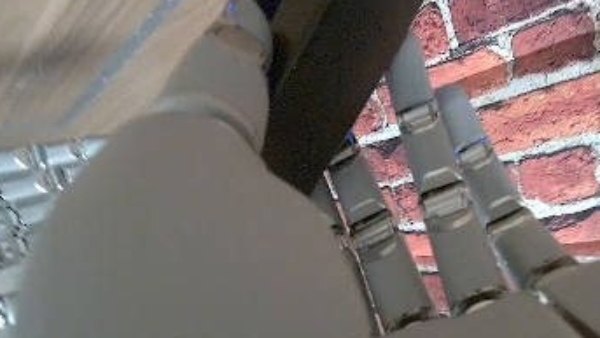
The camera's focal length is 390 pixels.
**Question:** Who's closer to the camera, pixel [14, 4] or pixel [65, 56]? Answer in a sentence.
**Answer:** Between pixel [14, 4] and pixel [65, 56], the one more in the foreground is pixel [14, 4].

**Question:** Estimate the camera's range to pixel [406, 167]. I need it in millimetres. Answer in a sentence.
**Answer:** Pixel [406, 167] has a depth from the camera of 572mm.

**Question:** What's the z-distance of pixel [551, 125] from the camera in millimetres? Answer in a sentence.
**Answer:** Pixel [551, 125] appears at a camera distance of 420mm.

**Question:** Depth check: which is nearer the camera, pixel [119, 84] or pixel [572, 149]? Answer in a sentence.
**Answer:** Comparing pixel [119, 84] with pixel [572, 149], the nearer to the camera is pixel [572, 149].

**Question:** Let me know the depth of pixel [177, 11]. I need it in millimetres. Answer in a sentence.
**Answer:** Pixel [177, 11] sits 401mm from the camera.

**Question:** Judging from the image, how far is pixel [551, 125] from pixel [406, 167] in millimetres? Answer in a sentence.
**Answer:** The vector from pixel [551, 125] to pixel [406, 167] has a length of 205mm.

